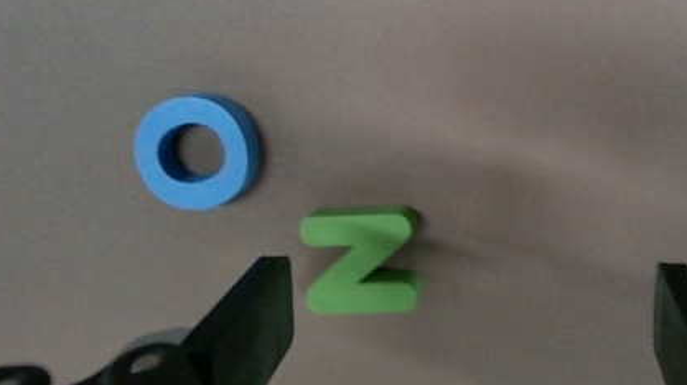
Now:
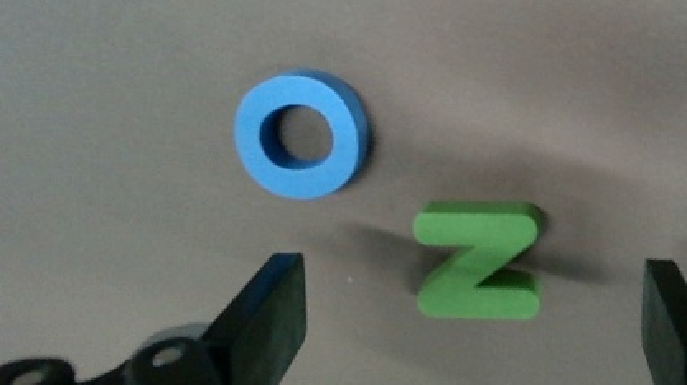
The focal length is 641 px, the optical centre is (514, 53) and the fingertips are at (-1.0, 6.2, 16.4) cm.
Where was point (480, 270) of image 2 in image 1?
[361, 267]
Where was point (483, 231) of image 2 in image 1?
[363, 231]
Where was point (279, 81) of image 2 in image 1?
[176, 102]
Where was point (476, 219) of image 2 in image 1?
[357, 221]
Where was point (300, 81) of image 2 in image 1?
[196, 102]
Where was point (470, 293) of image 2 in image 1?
[352, 290]
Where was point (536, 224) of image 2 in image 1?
[410, 224]
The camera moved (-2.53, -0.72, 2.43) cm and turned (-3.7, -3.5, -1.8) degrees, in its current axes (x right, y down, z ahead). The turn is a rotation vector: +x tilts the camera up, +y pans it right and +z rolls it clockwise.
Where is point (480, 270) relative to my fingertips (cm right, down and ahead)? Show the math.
In image 1: (361, 267)
Lens distortion: small
Corrected for the turn = (361, 267) rotated by (3.7, 3.5, 1.8) degrees = (399, 215)
Shift in x = 399 - 480 = -81 px
Pixels from centre = 399 - 514 = -115 px
Depth = (focal length · move right - pixels from centre · move ahead) / shift = (641 · (-2.53) - (-115) · 2.43) / (-81) = (-1621.73 - (-279.45)) / (-81) = -1342.28 / (-81) = 16.6 cm
Right of the camera = (x - centre x) · depth / focal length = (480 - 514) · 16.6 / 641 = -0.9 cm
Down from the camera = (y - centre y) · depth / focal length = (270 - 53) · 16.6 / 641 = 5.6 cm
Offset = (right, down, depth) - fingertips = (-0.9, 5.6, 16.6) - (-1.0, 6.2, 16.4) = (0.1, -0.6, 0.2) cm
If I closed now, would that point be between the fingertips? yes
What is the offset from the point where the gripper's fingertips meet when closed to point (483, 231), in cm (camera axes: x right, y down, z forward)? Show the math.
In image 1: (363, 231)
Lens distortion: small
Corrected for the turn = (363, 231) rotated by (3.7, 3.5, 1.8) degrees = (401, 181)
Shift in x = 401 - 483 = -82 px
Pixels from centre = 401 - 514 = -113 px
Depth = (focal length · move right - pixels from centre · move ahead) / shift = (641 · (-2.53) - (-113) · 2.43) / (-82) = (-1621.73 - (-274.59)) / (-82) = -1347.14 / (-82) = 16.4 cm
Right of the camera = (x - centre x) · depth / focal length = (483 - 514) · 16.4 / 641 = -0.8 cm
Down from the camera = (y - centre y) · depth / focal length = (231 - 53) · 16.4 / 641 = 4.6 cm
Offset = (right, down, depth) - fingertips = (-0.8, 4.6, 16.4) - (-1.0, 6.2, 16.4) = (0.2, -1.6, 0.0) cm
If I closed now, would that point be between the fingertips? maybe
